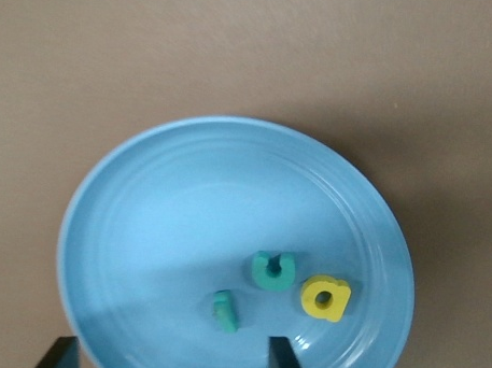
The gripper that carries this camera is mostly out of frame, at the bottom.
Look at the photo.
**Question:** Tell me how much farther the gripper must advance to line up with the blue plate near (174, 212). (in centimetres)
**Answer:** 8.4 cm

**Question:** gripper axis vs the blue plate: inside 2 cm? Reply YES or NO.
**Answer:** NO

